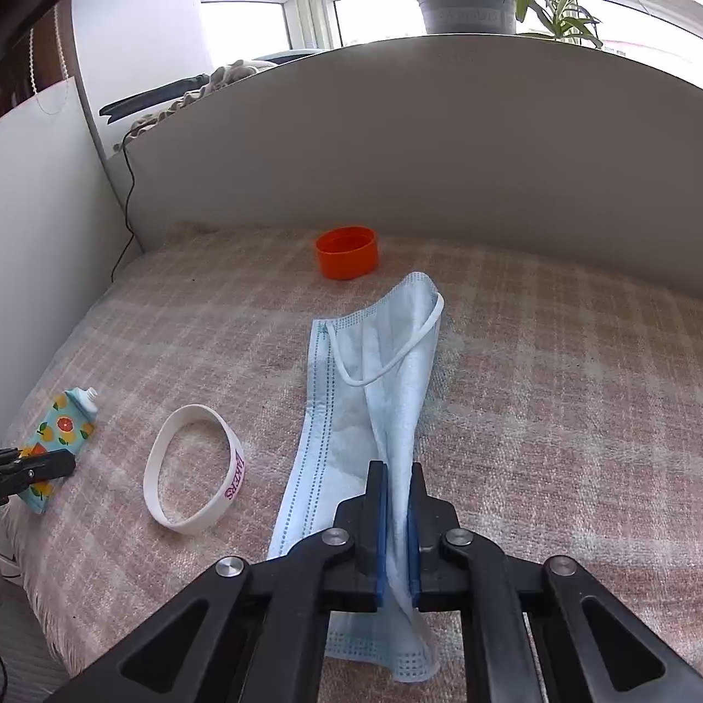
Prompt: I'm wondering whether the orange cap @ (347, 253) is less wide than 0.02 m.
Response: nope

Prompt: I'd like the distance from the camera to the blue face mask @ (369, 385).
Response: I'd estimate 0.151 m.

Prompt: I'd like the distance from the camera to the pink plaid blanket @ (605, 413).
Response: Somewhere near 0.149 m.

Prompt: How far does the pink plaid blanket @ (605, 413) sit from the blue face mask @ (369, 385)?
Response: 0.123 m or so.

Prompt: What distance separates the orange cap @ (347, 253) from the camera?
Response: Depth: 0.226 m.

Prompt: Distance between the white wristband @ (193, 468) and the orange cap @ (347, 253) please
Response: Approximately 0.171 m.

